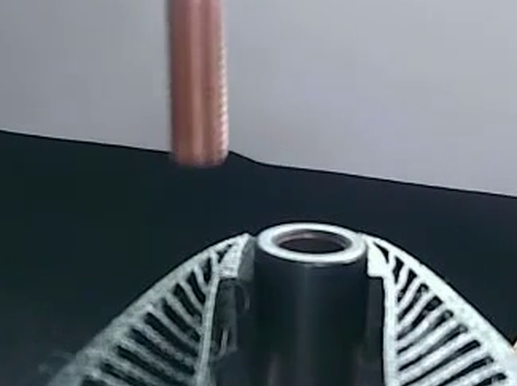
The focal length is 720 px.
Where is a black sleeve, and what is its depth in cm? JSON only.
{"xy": [306, 339], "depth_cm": 12.0}
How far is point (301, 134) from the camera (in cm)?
57.7
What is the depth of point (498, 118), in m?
0.505
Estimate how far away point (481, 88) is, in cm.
50.3
